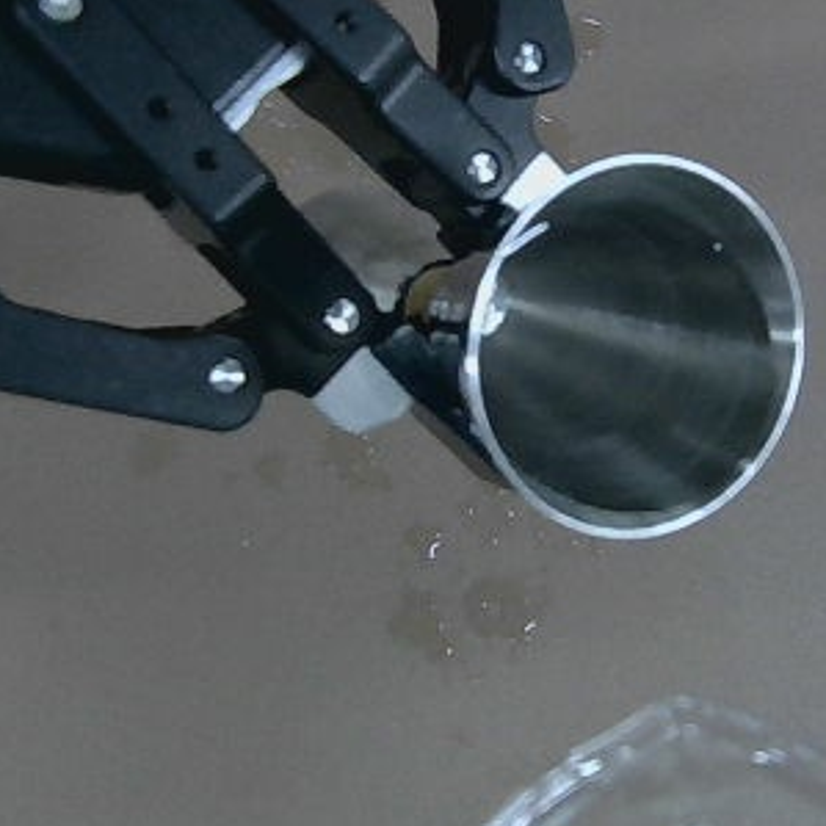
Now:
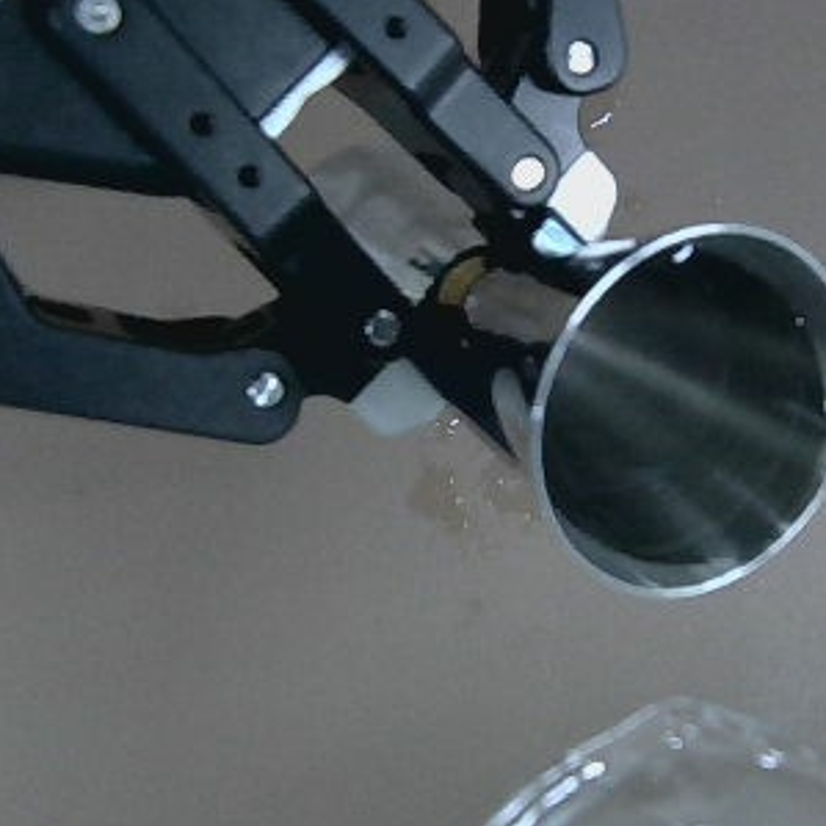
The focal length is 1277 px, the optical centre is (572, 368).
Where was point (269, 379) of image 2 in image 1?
moved
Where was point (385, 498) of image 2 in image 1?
[365, 625]
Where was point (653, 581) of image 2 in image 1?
moved
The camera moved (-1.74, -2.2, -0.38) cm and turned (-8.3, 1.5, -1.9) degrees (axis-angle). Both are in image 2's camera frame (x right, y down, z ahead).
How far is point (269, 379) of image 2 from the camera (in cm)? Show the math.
Match in image 1: it moved, so can't triangulate
Depth by eye ≈ 18.2 cm
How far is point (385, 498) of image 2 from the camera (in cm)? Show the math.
Match in image 1: (365, 625)
Lens distortion: small
Corrected for the turn = (365, 625) rotated by (8.3, -1.5, 1.9) degrees = (329, 430)
Shift in y = 430 − 498 = -68 px
Pixels from centre = 430 − 368 = 62 px
Depth = (focal length × move down − pixels from centre × move ahead) / shift = (1277 × (-2.2) − 62 × (-0.38)) / (-68) = (-2809.4 − (-23.56)) / (-68) = -2785.84 / (-68) = 41.0 cm
